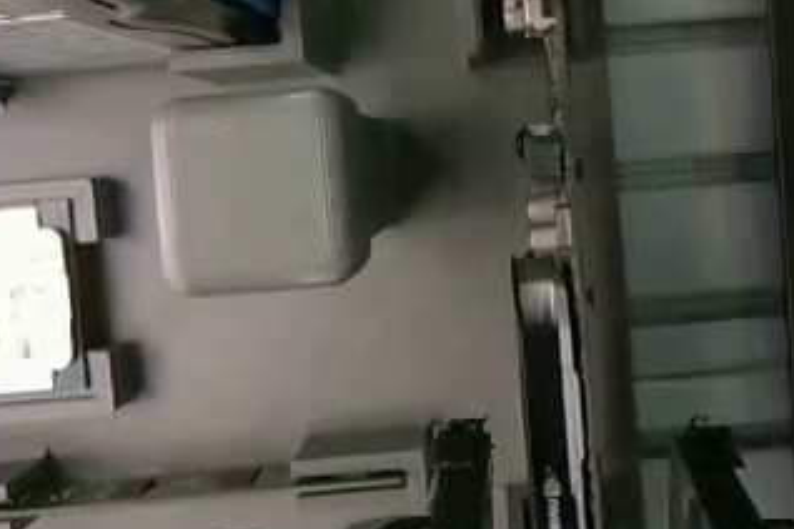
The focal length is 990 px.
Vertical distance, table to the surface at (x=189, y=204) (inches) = 5.5
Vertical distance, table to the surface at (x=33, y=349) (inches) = 0.6
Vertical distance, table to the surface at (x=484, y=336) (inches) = 0.0
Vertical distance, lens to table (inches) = 11.0
